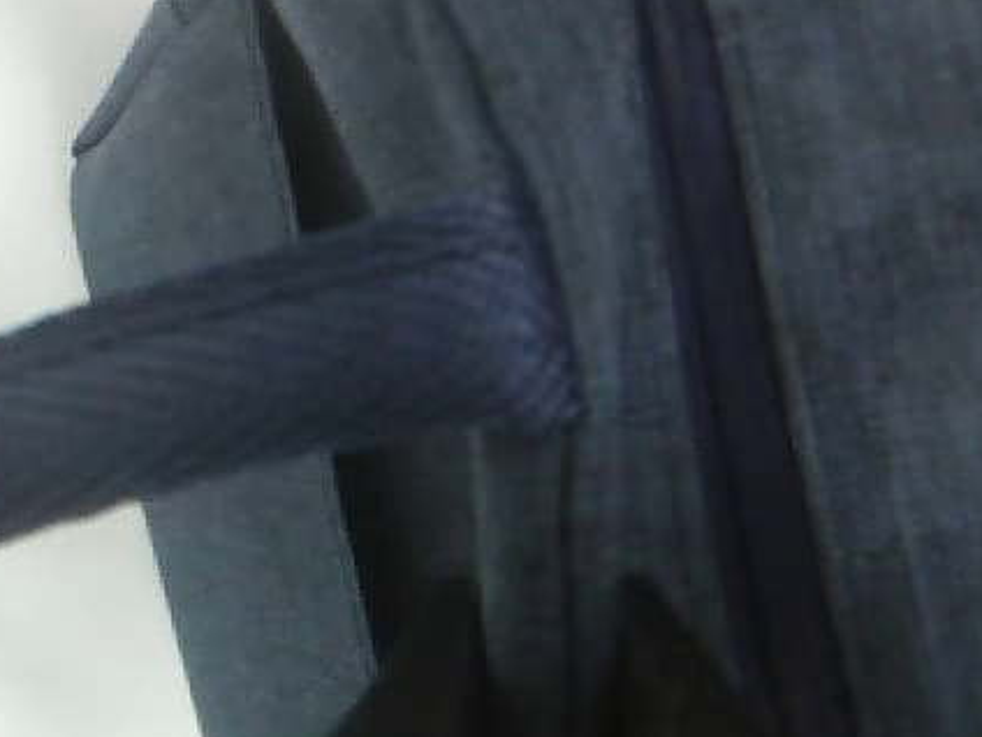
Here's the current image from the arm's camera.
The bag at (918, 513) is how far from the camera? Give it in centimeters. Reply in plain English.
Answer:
By my estimate, the bag is 11.4 cm from the camera.
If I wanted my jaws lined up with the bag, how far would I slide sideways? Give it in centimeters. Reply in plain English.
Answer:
In the left-right direction, the bag is displaced from the claw by 3.7 cm right.
